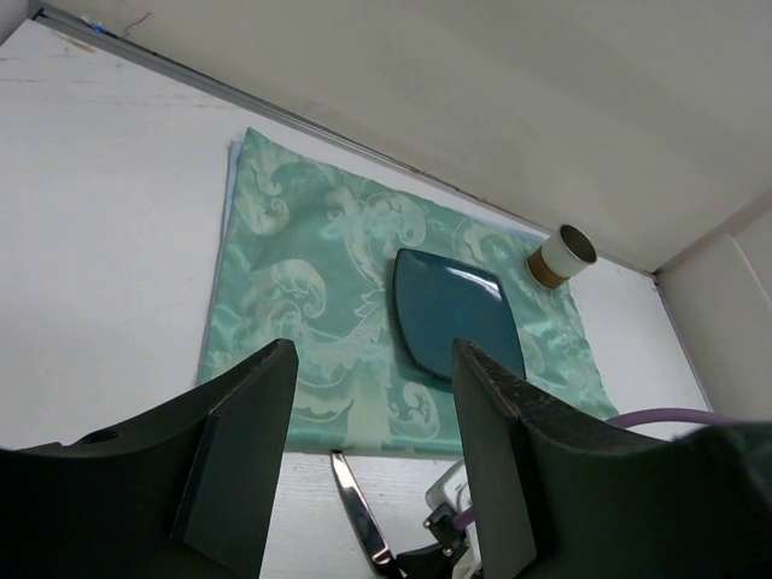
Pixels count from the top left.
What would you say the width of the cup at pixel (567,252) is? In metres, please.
0.07 m
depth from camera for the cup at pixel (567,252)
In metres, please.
0.69 m
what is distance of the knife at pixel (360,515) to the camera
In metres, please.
0.42 m
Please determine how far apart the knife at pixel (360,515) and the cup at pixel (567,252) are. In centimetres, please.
48 cm
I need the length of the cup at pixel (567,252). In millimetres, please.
105 mm
